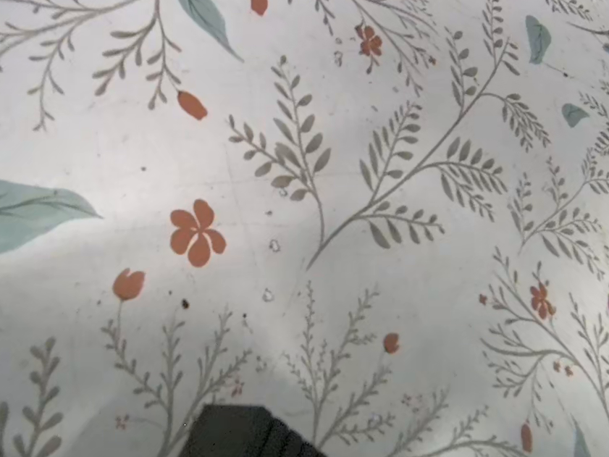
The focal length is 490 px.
I want to know how far the point at column 400, row 339 is from the point at column 547, row 210. Give it in millimetres.
=> 106 mm
What is the true 3D distance from the point at column 170, row 116 to the point at column 572, row 348 (millimetres)?
=> 173 mm
Length of the straight line joining the point at column 570, row 57 and the point at column 598, row 341 (millimetres)?
=> 141 mm
Between the point at column 547, row 210 and the point at column 400, row 339, which is further from where the shot was taken?
=> The point at column 547, row 210
What's the depth of the point at column 442, row 324 in this frame (millimetres)?
=> 171 mm
Nearer to camera: the point at column 570, row 57, or the point at column 170, row 116?
=> The point at column 170, row 116
Camera-to-point at column 598, row 341 range (millimetres)?
=> 219 mm
the depth at the point at column 572, row 348 (millimetres)?
=> 208 mm
